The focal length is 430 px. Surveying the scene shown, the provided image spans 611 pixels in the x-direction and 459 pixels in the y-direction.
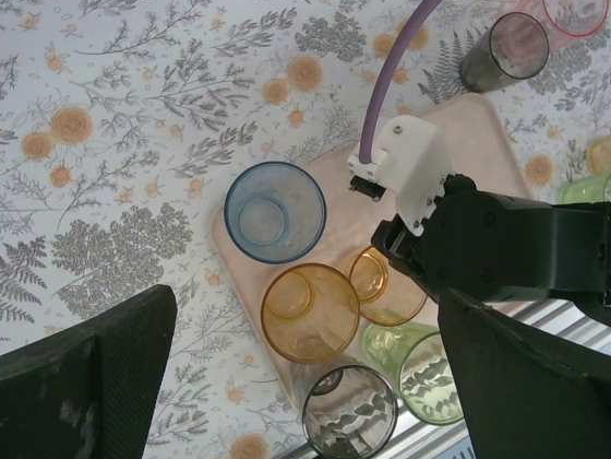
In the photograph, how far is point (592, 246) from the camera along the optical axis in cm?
19.7

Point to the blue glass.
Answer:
(273, 211)

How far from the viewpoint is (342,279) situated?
1.166 feet

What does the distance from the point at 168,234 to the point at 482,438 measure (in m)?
0.409

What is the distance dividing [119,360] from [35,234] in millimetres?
412

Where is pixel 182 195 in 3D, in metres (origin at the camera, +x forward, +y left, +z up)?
(0.470, 0.135, 0.038)

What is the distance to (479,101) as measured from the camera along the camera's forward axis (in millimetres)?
537

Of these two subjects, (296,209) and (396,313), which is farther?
(396,313)

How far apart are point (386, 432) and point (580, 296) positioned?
217 mm

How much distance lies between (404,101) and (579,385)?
49.2 centimetres

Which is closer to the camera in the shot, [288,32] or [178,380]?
[178,380]

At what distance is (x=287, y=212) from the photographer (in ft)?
1.557

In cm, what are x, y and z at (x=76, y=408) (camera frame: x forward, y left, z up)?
(8.5, 4.6, -3.6)

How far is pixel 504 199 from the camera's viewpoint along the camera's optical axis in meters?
0.212

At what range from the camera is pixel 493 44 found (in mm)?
517

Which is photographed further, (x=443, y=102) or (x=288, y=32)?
(x=443, y=102)

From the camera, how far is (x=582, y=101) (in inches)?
22.53

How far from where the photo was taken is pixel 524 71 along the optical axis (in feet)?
1.614
